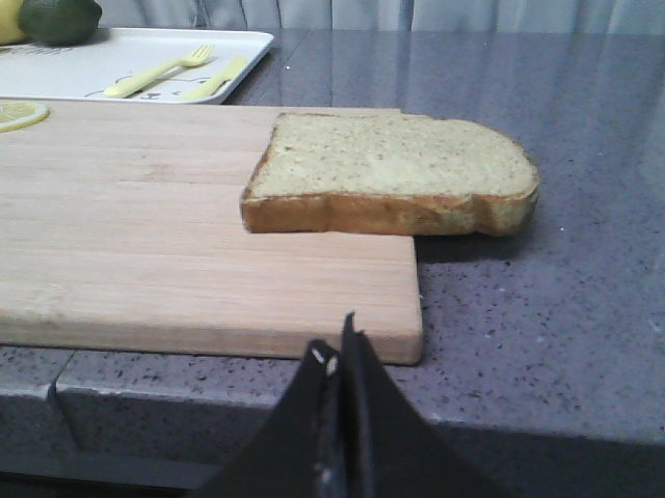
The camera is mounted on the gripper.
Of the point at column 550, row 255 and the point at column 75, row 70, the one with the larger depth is the point at column 75, row 70.
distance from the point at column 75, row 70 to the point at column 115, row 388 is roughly 43.9 centimeters
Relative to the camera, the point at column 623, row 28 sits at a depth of 66.5 centimeters.
